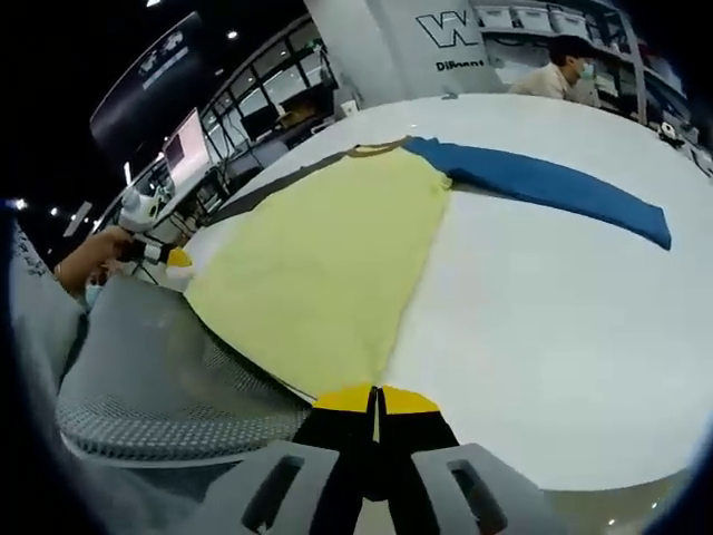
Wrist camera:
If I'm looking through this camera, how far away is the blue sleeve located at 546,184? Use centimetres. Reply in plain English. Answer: Along the camera's viewing axis, the blue sleeve located at 546,184 is 19.9 centimeters out.
